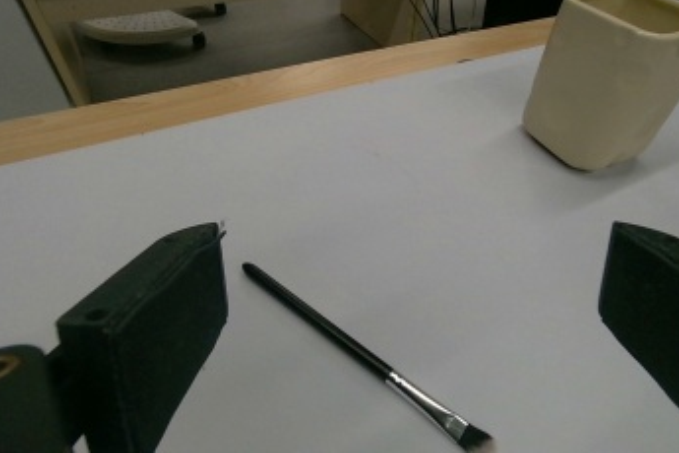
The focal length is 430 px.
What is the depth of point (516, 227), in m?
0.28
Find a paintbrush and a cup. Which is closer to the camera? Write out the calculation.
Paintbrush: at (365, 353), depth: about 21.0 cm
Cup: at (620, 73), depth: about 26.6 cm
Depths: 21.0 < 26.6
Answer: paintbrush
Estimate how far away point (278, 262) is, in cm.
25.0
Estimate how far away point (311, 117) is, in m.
0.36
